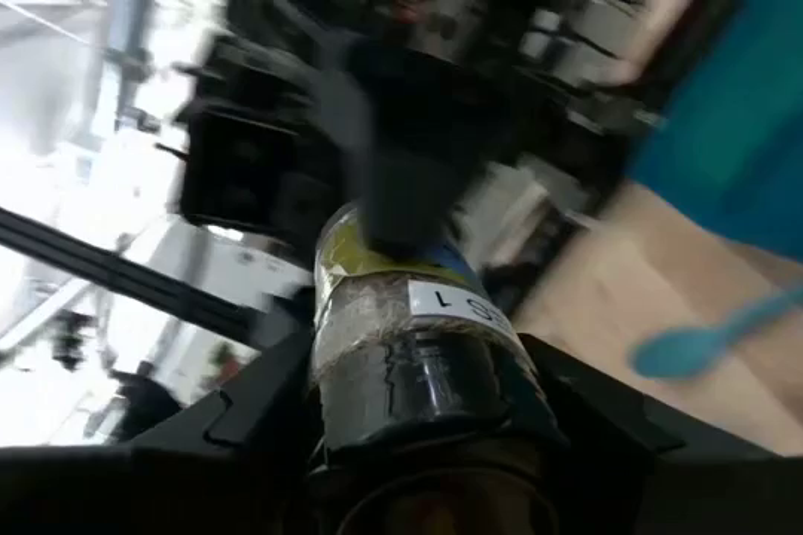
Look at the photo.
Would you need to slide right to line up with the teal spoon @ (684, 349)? yes
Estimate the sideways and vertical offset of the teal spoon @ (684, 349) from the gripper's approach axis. right by 0.195 metres, down by 0.103 metres
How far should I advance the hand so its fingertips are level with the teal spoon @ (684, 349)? 0.180 metres
